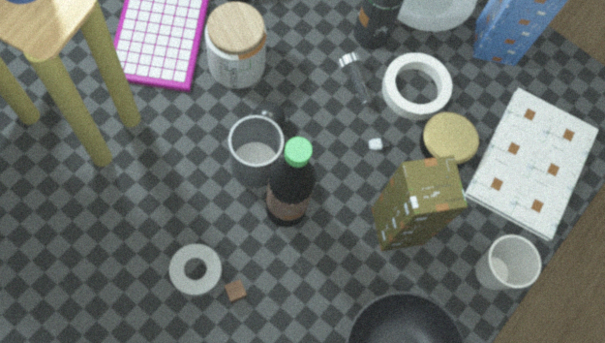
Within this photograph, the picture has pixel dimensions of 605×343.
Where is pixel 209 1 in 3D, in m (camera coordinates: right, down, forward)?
(-0.153, -0.279, 1.039)

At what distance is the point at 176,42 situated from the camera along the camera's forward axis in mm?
988

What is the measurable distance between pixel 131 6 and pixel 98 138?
26.6cm

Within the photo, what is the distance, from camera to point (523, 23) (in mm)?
940

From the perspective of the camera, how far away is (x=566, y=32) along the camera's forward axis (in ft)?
6.49

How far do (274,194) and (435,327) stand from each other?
296 mm

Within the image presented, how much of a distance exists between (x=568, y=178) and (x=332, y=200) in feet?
1.21

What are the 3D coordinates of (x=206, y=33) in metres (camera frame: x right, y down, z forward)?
(-0.138, -0.199, 0.909)

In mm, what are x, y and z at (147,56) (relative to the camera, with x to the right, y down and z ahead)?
(-240, -177, 975)

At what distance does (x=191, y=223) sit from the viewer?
2.982 feet

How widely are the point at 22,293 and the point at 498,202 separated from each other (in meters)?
0.69

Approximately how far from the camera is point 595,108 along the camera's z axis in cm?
103.3

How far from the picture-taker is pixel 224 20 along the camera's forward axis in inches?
35.36

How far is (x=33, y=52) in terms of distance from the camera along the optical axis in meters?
0.64

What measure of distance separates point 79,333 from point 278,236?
0.987 feet

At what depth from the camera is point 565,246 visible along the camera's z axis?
1.74m

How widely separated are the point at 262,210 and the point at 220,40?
25.2 centimetres

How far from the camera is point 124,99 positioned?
868 millimetres
